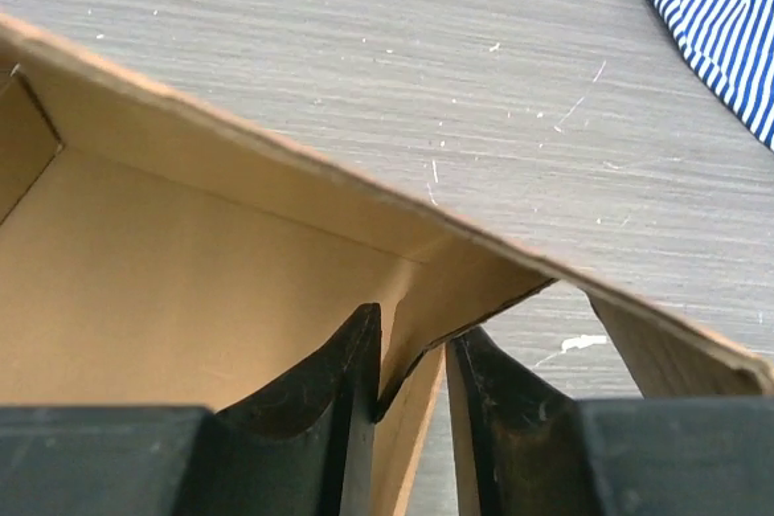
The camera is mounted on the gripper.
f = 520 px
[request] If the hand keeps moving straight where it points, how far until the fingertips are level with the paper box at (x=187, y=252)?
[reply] 4.4in
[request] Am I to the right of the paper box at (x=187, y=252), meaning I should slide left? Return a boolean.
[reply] True
